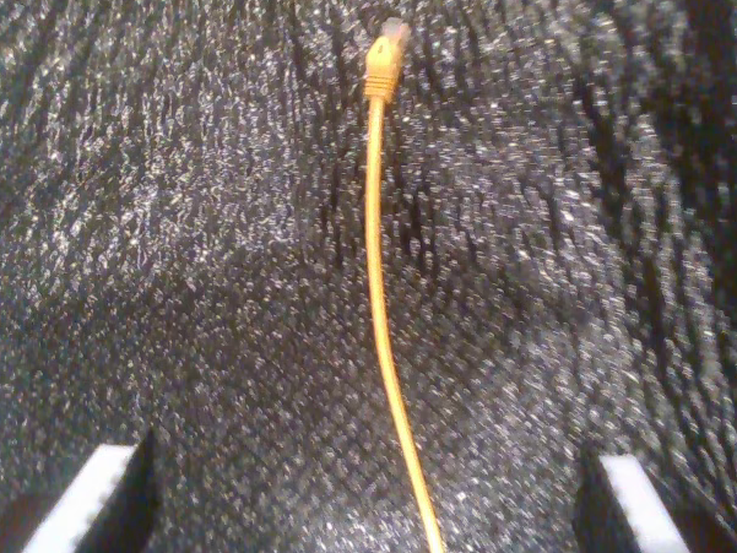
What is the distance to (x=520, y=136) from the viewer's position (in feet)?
1.122

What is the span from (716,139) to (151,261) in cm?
26.4

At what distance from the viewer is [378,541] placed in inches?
13.68

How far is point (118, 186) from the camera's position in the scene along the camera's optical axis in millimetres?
346

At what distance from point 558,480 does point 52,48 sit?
1.002 ft

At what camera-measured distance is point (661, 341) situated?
34.3cm

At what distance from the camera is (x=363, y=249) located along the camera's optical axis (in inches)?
13.59

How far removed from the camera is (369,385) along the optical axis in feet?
1.137

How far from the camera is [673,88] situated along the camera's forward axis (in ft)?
1.119

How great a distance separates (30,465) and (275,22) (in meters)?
0.231

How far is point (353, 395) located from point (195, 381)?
7.3 centimetres

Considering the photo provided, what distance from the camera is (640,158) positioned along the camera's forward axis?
13.44 inches

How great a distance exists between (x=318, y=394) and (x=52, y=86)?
0.186 m

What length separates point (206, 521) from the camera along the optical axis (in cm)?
34.7

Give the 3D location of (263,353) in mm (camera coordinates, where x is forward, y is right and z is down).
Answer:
(347, -49, 36)

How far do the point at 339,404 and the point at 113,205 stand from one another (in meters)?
0.139

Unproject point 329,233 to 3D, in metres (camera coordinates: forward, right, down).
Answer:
(0.345, -0.018, -0.020)

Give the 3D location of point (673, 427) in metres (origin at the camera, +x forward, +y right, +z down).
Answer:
(0.344, 0.140, 0.069)
